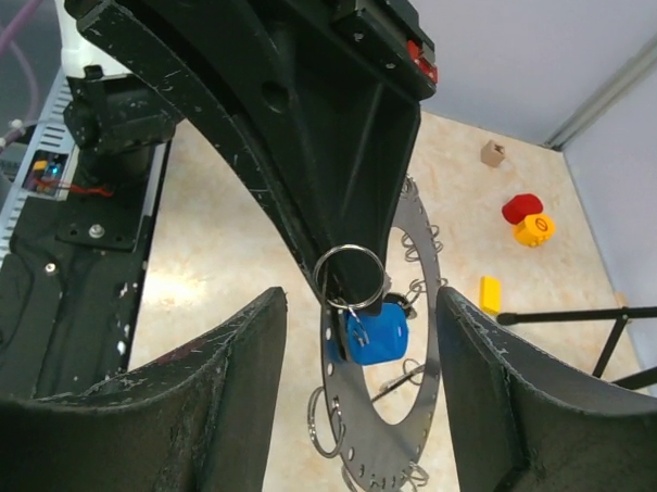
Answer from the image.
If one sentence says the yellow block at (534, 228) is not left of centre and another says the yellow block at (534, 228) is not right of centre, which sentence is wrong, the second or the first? the second
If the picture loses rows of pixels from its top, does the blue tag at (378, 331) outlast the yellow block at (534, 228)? yes
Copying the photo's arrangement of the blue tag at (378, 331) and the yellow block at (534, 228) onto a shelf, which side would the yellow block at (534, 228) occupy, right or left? right
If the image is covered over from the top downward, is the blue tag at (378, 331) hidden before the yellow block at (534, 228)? no
